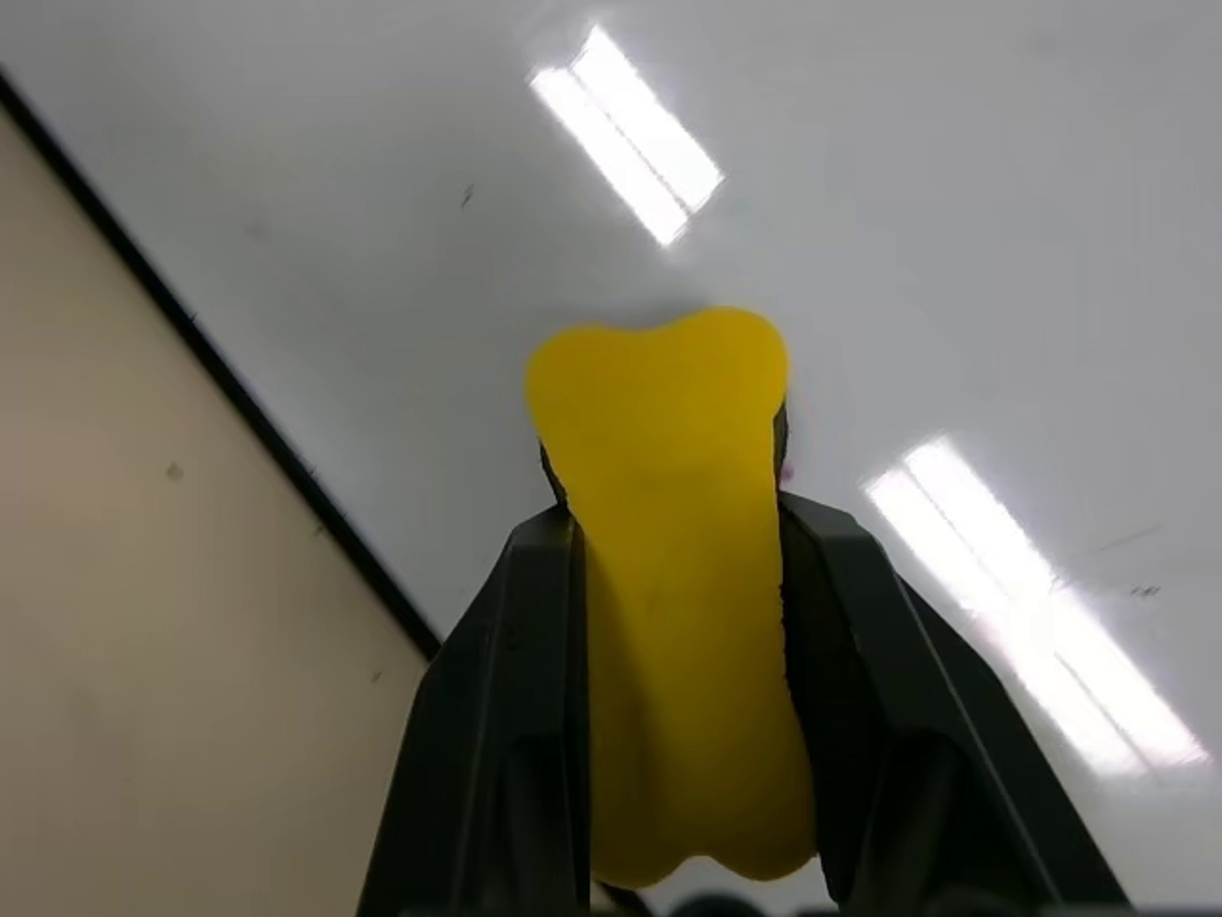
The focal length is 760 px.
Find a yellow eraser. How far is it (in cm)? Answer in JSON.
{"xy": [669, 575], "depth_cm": 8.2}
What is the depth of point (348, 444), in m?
0.111
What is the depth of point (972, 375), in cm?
10.3
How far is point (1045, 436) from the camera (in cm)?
10.3
